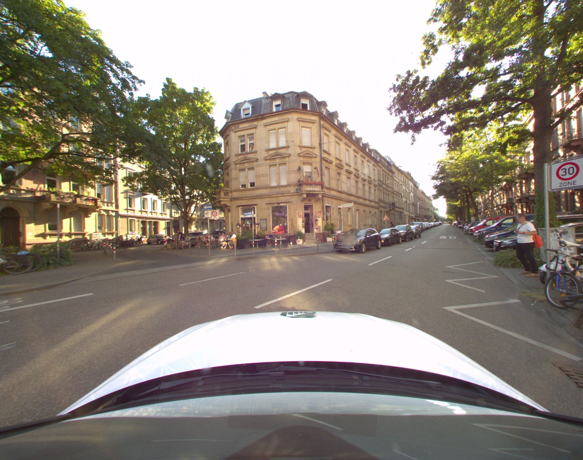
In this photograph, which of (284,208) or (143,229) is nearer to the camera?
(284,208)

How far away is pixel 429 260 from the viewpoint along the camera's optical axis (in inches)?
380

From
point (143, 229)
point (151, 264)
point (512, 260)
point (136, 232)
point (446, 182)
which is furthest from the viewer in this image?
point (143, 229)

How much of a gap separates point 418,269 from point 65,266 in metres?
15.4

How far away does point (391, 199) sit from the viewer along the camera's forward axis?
149 feet

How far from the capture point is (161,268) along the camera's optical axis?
10170mm

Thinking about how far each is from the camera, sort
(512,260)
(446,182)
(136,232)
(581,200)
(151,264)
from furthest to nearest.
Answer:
(136,232)
(446,182)
(581,200)
(151,264)
(512,260)

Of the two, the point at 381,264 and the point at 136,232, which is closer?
the point at 381,264

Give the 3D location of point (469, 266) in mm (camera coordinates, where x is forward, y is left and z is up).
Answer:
(7923, -6300, -1372)

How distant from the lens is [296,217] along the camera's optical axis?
20429 millimetres

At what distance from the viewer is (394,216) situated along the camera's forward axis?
47019mm

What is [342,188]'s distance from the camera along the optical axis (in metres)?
25.4

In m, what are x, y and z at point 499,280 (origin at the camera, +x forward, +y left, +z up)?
(5.99, -5.61, -1.41)

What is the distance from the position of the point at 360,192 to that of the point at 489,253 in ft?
67.1

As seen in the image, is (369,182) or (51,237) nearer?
(51,237)

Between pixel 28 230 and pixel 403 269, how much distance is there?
2887 cm

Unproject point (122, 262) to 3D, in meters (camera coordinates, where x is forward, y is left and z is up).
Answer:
(12.19, 9.67, -1.84)

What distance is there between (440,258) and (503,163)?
12530mm

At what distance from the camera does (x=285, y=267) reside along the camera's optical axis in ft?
29.1

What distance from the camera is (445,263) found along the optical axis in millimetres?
8779

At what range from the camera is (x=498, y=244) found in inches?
392

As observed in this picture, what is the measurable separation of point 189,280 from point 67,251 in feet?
29.4

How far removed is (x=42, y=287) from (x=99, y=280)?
1362 millimetres
